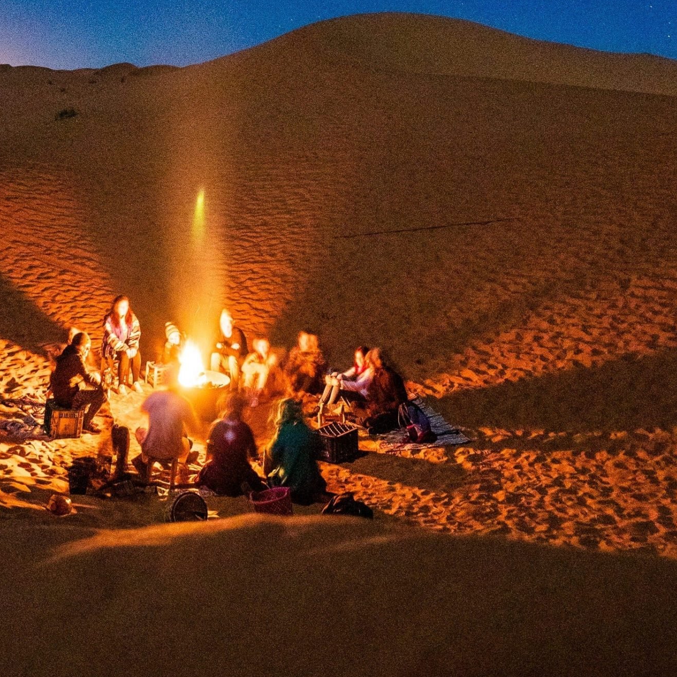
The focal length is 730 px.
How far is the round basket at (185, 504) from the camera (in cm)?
534.0
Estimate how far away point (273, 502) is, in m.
5.430
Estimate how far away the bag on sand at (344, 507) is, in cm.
518.8
